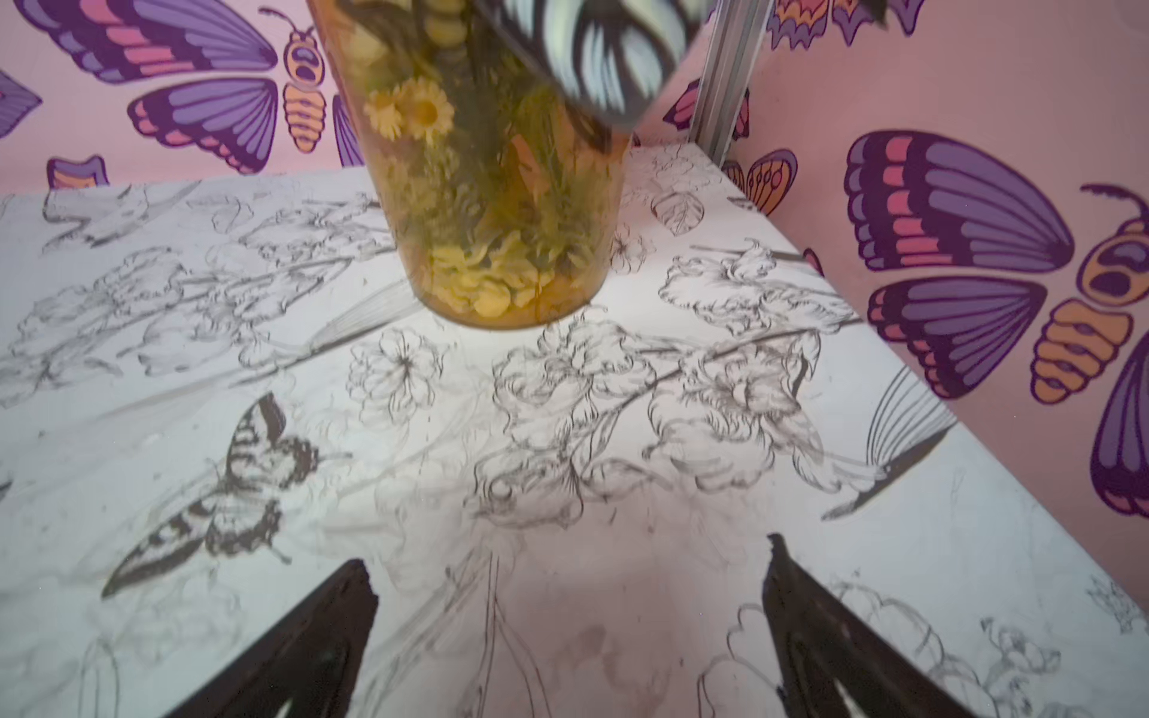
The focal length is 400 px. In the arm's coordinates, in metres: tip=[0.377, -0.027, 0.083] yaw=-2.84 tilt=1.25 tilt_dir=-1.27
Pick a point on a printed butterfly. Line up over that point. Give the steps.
Printed butterfly: at (229, 522)
Where the gripper would land: (565, 654)
Error right in the picture ≈ -0.144 m
Error up in the picture ≈ 0.041 m
Picture right, in the arm's axes = (cos(yaw), sin(yaw)) = (cos(-2.84), sin(-2.84)) = (-0.955, -0.297)
Picture up, in the arm's axes = (-sin(yaw), cos(yaw)) = (0.297, -0.955)
Move = error right * picture right + error up * picture up = -0.144 * (-0.955, -0.297) + 0.041 * (0.297, -0.955) = (0.150, 0.004) m
Target = tip + move = (0.377, -0.027) + (0.150, 0.004) = (0.527, -0.023) m
Distance to move = sqrt(0.150^2 + 0.004^2) = 0.150 m
Lined up before moving (within 0.02 m)? 0.150 >= 0.02, so no
